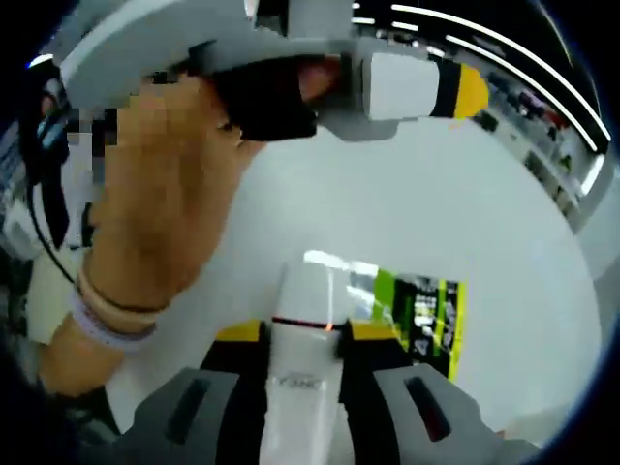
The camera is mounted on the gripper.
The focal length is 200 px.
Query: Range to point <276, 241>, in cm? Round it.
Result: ~19 cm.
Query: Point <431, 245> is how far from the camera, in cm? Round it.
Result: ~19 cm.
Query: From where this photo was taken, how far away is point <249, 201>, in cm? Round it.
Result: ~22 cm.
